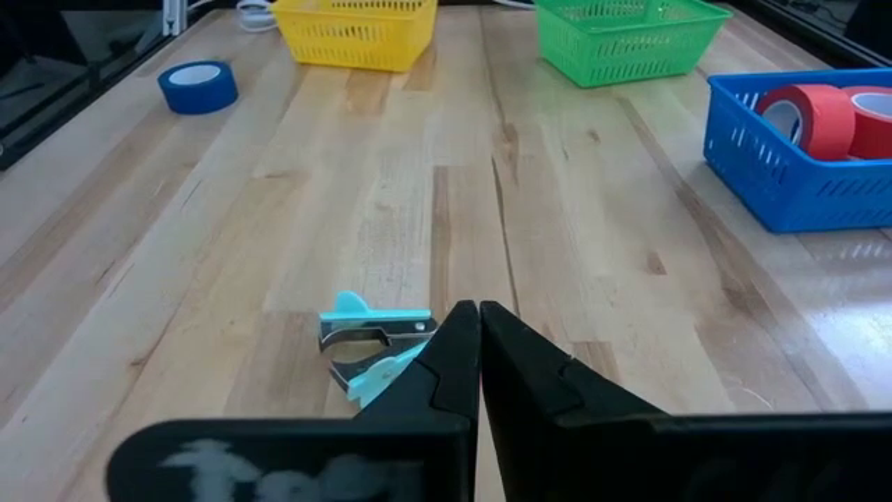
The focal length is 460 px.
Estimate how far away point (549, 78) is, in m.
0.445
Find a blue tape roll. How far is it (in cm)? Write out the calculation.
Location: (197, 82)
Opposite edges: (165, 96), (232, 78)
Apparent size = sqrt((232 - 165)**2 + (96 - 78)**2) = 69 px
Actual size ~ 5.8 cm
Depth = focal length * actual size / apparent size = 460 * 5.8 / 69 = 38.7 cm
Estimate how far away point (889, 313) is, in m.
0.228
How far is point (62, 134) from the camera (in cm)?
37.5
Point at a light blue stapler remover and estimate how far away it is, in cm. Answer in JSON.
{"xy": [400, 328], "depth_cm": 20.7}
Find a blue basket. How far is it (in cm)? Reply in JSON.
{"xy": [806, 194], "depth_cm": 24.2}
